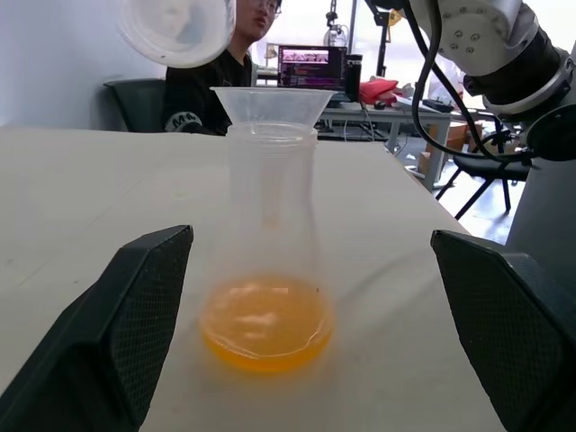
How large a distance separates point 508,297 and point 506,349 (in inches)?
0.41

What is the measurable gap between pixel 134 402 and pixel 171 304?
23 millimetres

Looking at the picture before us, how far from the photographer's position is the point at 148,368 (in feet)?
0.226

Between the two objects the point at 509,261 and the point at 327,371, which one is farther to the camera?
the point at 327,371

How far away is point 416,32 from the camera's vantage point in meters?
0.243

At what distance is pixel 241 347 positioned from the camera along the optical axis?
20.4 centimetres

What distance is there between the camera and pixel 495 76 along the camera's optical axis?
271mm

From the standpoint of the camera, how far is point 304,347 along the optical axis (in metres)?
0.204

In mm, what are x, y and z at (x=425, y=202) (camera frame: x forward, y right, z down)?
(461, 177, -19)

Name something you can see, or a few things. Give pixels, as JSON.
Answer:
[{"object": "funnel", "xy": [269, 104]}, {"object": "laptop", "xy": [311, 65]}, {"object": "frosted bottle", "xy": [267, 226]}, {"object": "person", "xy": [225, 72]}]

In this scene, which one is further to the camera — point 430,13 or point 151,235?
point 430,13

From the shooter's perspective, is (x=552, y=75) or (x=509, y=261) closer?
(x=509, y=261)

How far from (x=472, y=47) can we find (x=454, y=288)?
9.12 inches

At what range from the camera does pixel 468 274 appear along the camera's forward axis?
82mm

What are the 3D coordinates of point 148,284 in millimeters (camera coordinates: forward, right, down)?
(69, -28, 13)

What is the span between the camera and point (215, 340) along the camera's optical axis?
20.5cm

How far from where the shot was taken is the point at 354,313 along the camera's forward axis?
9.70 inches

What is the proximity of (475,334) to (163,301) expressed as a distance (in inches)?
2.74
